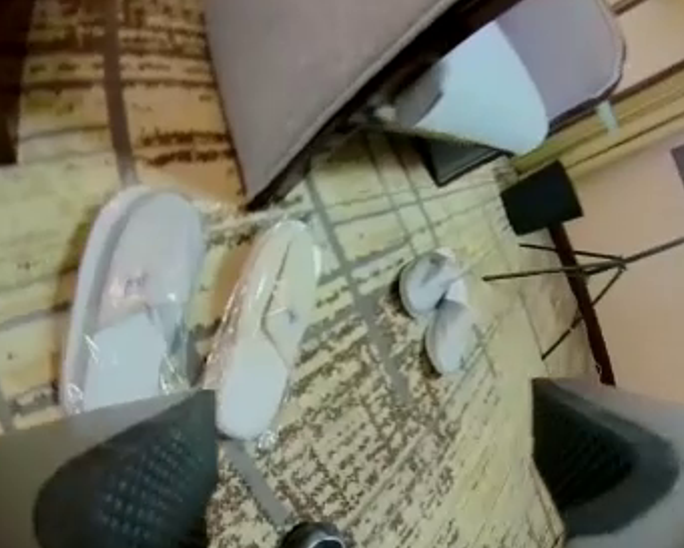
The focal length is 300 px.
Q1. Let me know the depth of the surface at (430, 382). A rough figure will do. Tell me briefly.
A1. 632 mm.

Q2. Is the surface at (141, 251) set back farther from the camera than the surface at (630, 322)?
A2. no

Q3. Tell me the distance from the viewpoint to the surface at (568, 165). A rough figure will do. Tell me briefly.
A3. 1366 mm from the camera.

Q4. Estimate the distance from the camera to the surface at (548, 243). A rough figure will do. Tell me briefly.
A4. Looks like 1640 mm.

Q5. Checking: how far is the surface at (570, 458) from my camera right now? A rough figure will do. Tell me briefly.
A5. About 76 mm from the camera.

Q6. Guess how far the surface at (333, 223) is from the lens. A rough figure will do. Tell me briefly.
A6. Somewhere near 581 mm.

